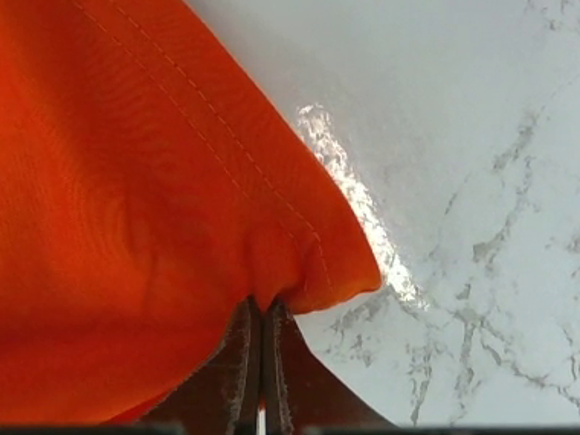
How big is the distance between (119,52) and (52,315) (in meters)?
0.068

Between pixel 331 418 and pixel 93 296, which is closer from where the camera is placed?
pixel 331 418

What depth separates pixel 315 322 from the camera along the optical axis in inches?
6.42

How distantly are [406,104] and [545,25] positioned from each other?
0.129ft

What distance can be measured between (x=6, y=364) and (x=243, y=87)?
0.306 feet

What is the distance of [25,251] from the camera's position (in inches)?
5.75

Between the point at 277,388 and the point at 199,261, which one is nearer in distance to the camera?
the point at 277,388

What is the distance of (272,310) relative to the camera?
0.137 m

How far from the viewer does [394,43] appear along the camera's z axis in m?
0.148

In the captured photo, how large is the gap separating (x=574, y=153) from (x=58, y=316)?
0.464ft

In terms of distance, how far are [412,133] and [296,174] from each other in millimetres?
33

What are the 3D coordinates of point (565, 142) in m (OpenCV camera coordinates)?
(0.072, -0.020, 0.158)

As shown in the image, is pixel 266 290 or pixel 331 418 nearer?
pixel 331 418

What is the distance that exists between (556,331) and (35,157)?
14.8cm

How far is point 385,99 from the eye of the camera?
151mm

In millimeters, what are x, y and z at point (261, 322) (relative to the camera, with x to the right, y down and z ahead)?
(-6, 23, 128)

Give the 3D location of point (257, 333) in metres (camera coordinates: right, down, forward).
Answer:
(-0.007, 0.023, 0.120)

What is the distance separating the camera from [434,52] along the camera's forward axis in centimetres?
15.0

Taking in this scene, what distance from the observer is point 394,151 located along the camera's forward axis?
154 millimetres

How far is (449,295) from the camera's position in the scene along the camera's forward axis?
165 mm

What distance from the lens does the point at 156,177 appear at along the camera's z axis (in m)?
0.145
